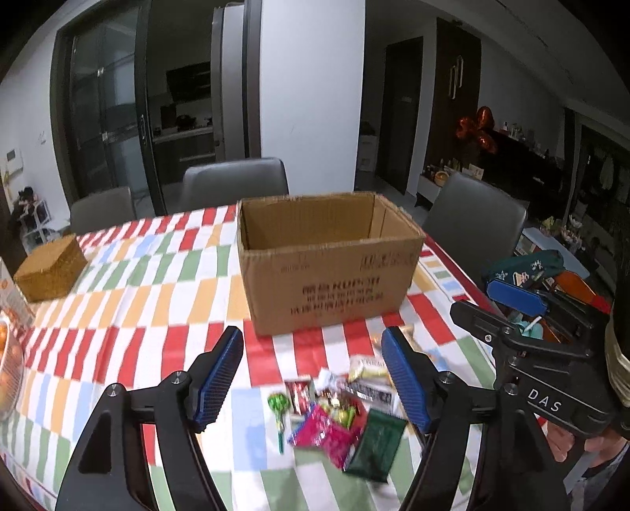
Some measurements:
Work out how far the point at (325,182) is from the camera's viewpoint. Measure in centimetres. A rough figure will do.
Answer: Approx. 150 cm.
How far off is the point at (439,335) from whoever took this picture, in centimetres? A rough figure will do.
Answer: Approx. 34 cm.
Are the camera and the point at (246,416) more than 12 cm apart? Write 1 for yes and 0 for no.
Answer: 1
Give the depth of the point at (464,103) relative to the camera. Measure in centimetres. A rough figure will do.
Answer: Approx. 177 cm.
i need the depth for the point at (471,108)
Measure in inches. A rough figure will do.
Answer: Approx. 71 in.
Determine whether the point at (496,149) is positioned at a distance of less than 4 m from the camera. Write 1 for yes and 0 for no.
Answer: 1
